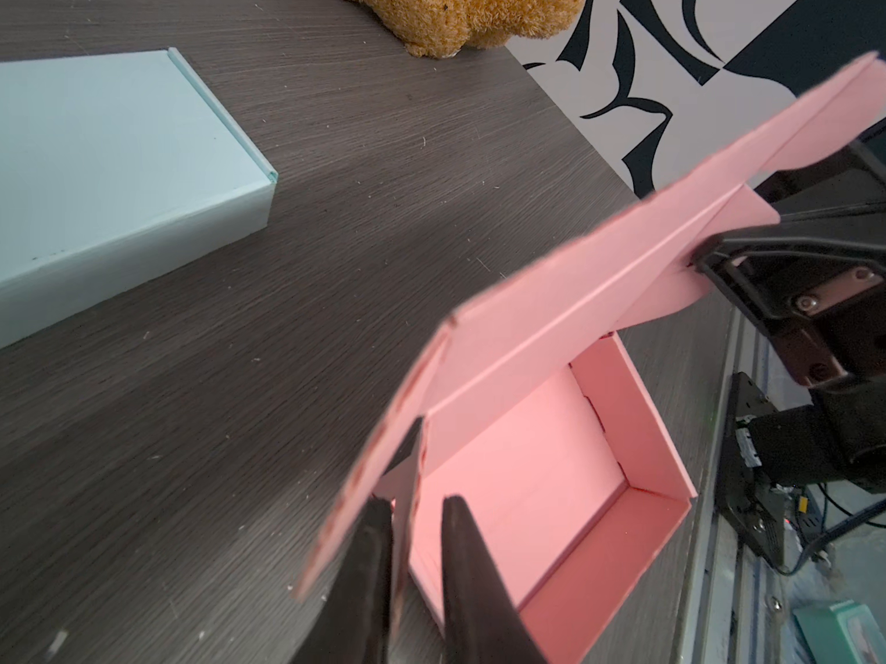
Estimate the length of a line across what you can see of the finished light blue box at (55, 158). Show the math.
True size ≈ 11.9 cm
Edges: (48, 60), (68, 315)
Apparent size = √((68 - 48)² + (315 - 60)²) = 256 px
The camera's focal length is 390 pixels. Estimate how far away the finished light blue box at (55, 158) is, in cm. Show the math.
Distance = focal length × true size / apparent size = 390 × 11.9 / 256 = 18.1 cm
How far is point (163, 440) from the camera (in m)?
0.181
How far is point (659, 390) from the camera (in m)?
0.385
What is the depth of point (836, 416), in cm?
32.8
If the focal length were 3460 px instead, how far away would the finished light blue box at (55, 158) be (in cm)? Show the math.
Distance = focal length × true size / apparent size = 3460 × 11.9 / 256 = 160.8 cm
